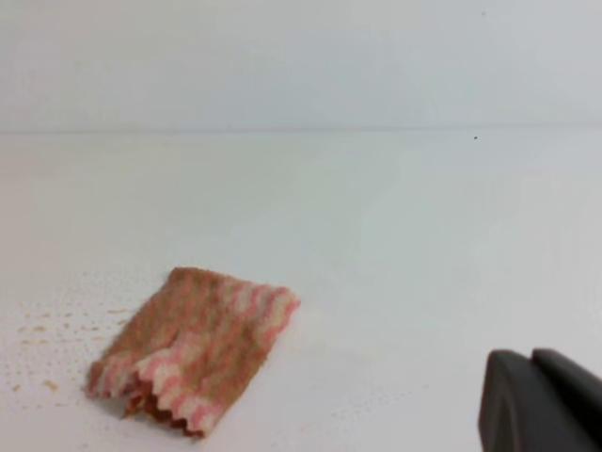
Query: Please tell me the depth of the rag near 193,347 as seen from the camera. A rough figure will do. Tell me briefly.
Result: The rag near 193,347 lies at roughly 37 cm from the camera.
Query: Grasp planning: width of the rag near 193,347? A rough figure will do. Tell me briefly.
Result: The real width of the rag near 193,347 is roughly 12 cm.
